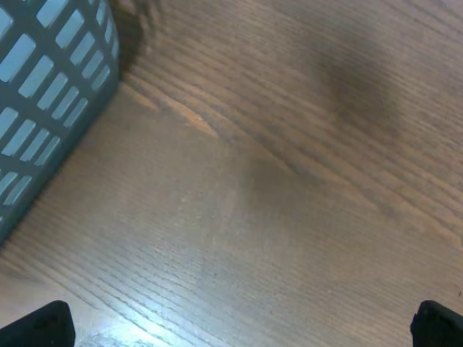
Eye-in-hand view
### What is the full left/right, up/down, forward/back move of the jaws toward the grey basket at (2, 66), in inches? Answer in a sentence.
Shift 4.7 in left, 2.1 in up and 4.6 in forward.

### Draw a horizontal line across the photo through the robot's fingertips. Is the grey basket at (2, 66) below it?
No.

